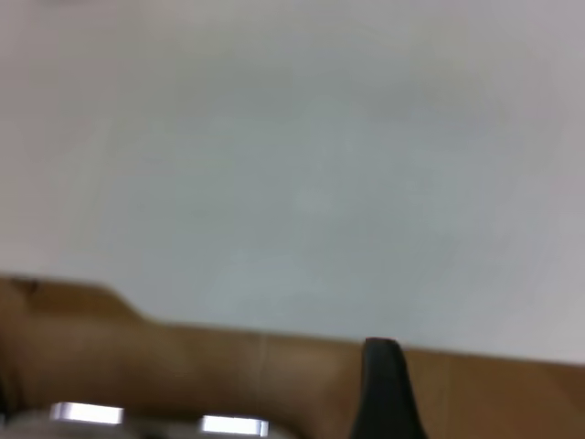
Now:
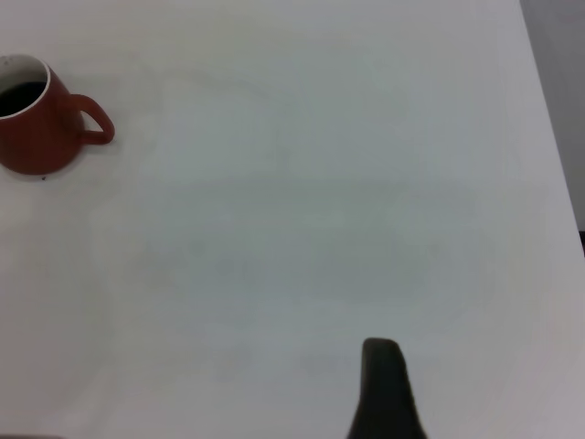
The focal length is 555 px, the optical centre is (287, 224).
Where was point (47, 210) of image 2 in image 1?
[86, 50]
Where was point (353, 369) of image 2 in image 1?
[399, 245]
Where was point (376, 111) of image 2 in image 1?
out of view
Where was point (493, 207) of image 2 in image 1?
[580, 77]
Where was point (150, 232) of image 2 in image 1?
[195, 83]
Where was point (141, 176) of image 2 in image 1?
[185, 15]
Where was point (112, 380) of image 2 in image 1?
[160, 236]
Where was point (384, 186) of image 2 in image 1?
[459, 43]
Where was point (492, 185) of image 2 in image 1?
[583, 50]
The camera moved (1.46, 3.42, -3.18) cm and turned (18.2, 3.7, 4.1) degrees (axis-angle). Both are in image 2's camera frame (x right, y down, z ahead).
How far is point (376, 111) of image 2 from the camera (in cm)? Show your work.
Match in image 1: out of view, so can't triangulate
Estimated depth ≈ 61.1 cm
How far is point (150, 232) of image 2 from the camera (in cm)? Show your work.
Match in image 1: (195, 83)
Lens distortion: small
With the camera's turn undone = (195, 83) rotated by (-18.2, -3.7, -4.1) degrees = (157, 270)
Parallax in y = 270 - 232 = 38 px
Pixels from centre = 270 - 224 = 46 px
Depth = (focal length * move down - pixels from centre * move ahead) / parallax = (555 * 3.42 - 46 * (-3.18)) / 38 = (1898.1 - (-146.28)) / 38 = 2044.38 / 38 = 53.8 cm
